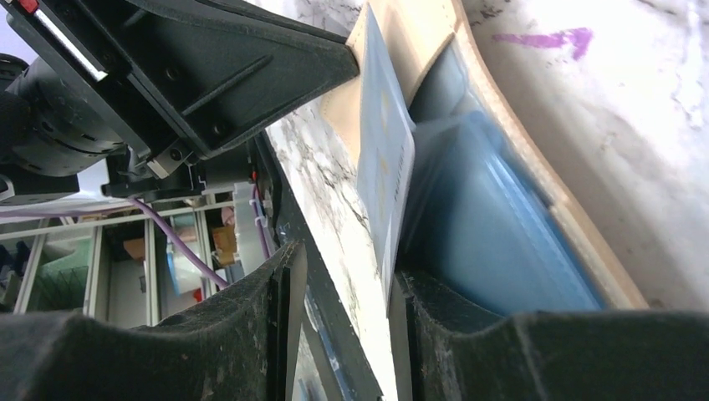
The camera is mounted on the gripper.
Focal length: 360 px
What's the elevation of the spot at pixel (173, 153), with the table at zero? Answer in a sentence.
Relative to the table, the height of the spot at pixel (173, 153) is 83 mm.
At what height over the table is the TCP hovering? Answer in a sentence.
The tool tip's height over the table is 24 mm.
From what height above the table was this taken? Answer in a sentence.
The camera is 74 mm above the table.
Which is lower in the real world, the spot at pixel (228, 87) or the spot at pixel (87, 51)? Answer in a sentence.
Of the spot at pixel (228, 87) and the spot at pixel (87, 51), the spot at pixel (228, 87) is lower.
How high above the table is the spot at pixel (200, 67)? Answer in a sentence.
The spot at pixel (200, 67) is 66 mm above the table.
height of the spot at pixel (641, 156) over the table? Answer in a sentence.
The spot at pixel (641, 156) is 0 mm above the table.
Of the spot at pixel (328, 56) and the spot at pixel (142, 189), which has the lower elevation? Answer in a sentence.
Of the spot at pixel (328, 56) and the spot at pixel (142, 189), the spot at pixel (328, 56) is lower.
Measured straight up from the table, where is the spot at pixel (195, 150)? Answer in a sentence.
The spot at pixel (195, 150) is 74 mm above the table.
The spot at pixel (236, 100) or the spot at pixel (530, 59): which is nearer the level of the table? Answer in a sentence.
Of the spot at pixel (236, 100) and the spot at pixel (530, 59), the spot at pixel (530, 59) is lower.
